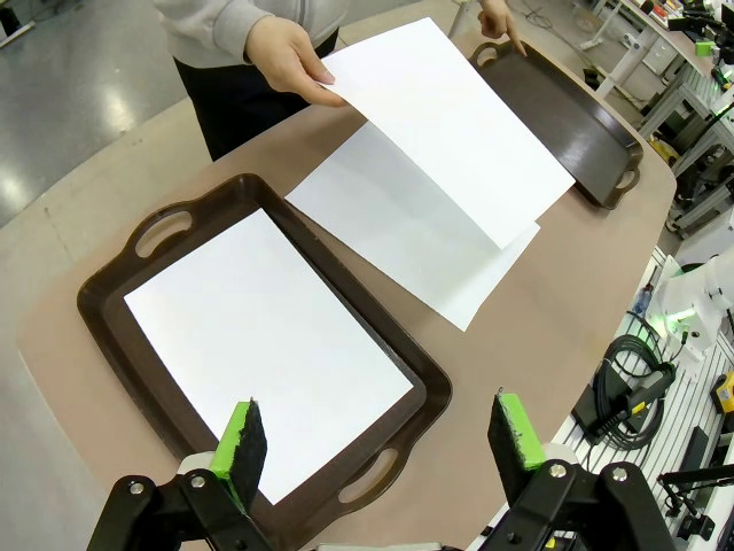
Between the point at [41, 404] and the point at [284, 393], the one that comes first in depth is the point at [284, 393].
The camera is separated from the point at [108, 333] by 42.4 cm.
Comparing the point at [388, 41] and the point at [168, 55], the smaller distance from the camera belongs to the point at [388, 41].
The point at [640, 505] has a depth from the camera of 7.3 cm.
